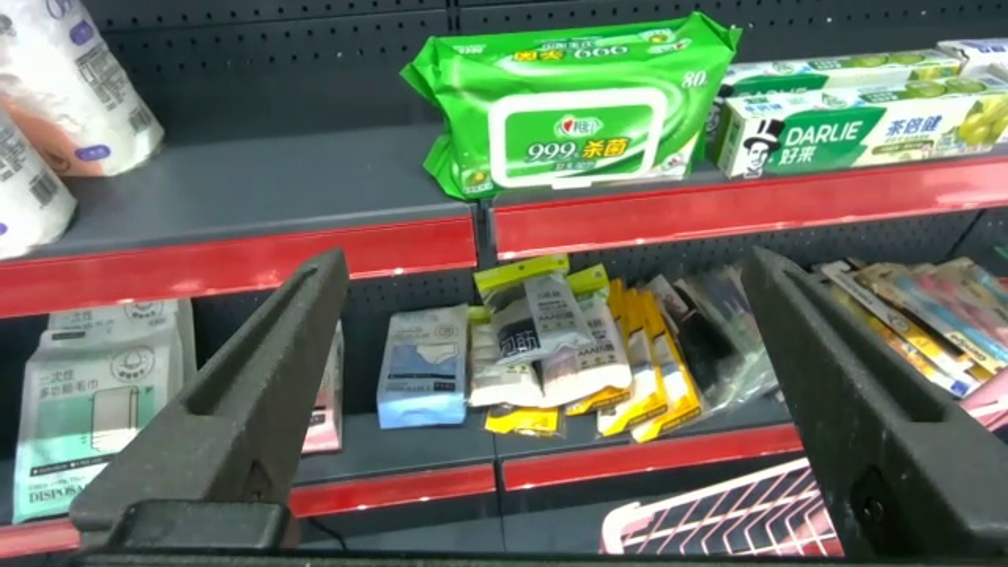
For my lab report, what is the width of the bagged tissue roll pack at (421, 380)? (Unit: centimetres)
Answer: Something like 12.1 centimetres.
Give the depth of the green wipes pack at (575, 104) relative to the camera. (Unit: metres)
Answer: I'd estimate 0.340 metres.
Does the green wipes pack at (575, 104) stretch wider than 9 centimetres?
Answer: Yes.
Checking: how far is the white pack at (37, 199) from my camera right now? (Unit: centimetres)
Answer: Maybe 36.1 centimetres.
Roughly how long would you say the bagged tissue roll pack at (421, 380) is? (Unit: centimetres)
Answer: It measures roughly 18.0 centimetres.
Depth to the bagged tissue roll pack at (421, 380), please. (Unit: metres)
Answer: 0.759 metres or so.
